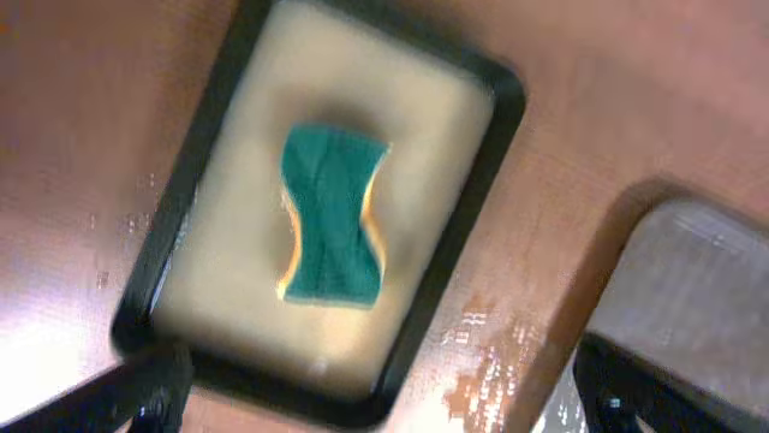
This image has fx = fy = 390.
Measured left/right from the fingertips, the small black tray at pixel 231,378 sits 4.4 inches to the left.
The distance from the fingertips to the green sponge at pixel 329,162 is 6.9 inches.
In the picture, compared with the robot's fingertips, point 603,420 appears lower.
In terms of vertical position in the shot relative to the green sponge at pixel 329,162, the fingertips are further down.
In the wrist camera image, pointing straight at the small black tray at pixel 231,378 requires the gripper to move down.
